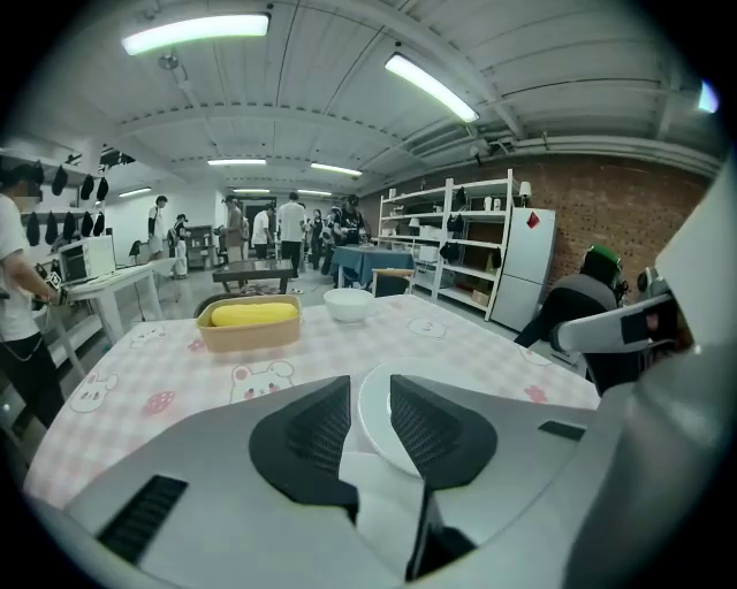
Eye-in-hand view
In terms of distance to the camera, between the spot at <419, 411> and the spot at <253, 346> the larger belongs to the spot at <253, 346>.
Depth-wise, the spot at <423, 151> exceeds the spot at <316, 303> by 0.69 metres.
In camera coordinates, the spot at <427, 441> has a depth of 0.07 metres.
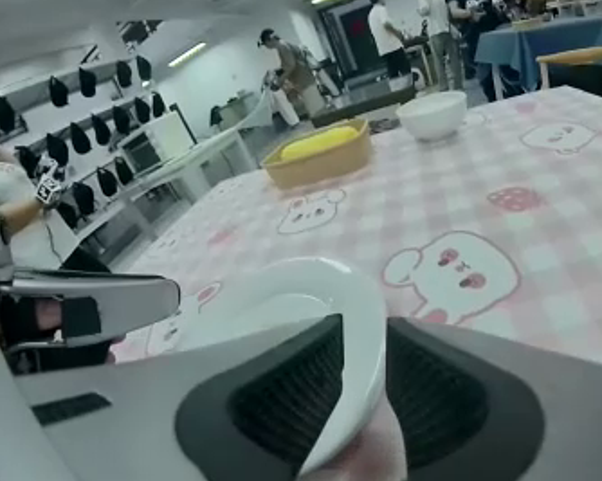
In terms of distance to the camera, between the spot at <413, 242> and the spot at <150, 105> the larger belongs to the spot at <150, 105>.
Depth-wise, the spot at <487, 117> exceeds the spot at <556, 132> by 0.10 metres.
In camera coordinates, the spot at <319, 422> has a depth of 0.10 metres.
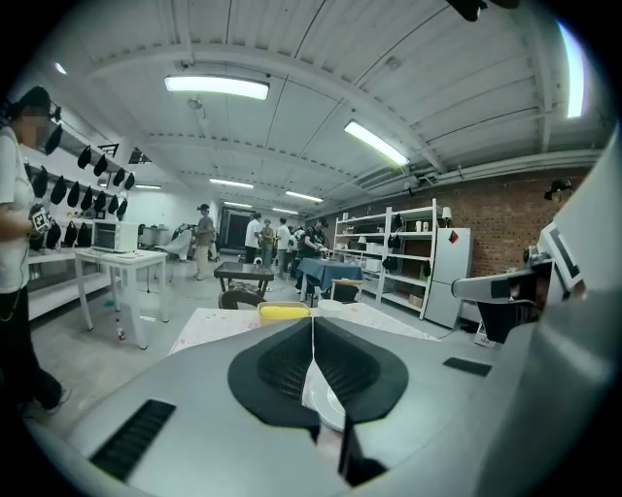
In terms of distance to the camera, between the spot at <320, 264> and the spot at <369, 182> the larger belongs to the spot at <369, 182>.
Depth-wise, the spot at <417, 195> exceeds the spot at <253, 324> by 2.85 metres.
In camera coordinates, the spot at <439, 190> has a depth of 2.73 metres.
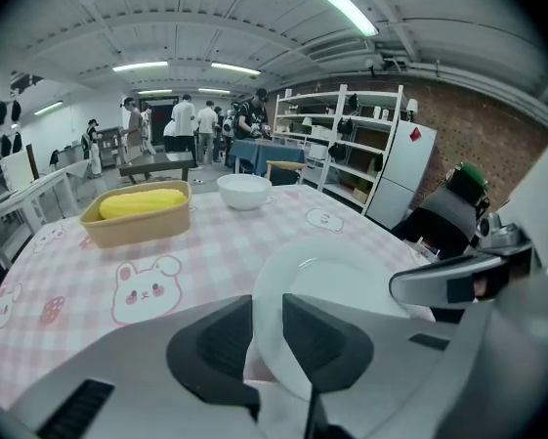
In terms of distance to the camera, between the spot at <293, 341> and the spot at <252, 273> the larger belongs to the spot at <252, 273>.
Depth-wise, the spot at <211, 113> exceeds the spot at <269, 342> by 2.94 metres.
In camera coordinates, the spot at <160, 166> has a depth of 1.08 metres.
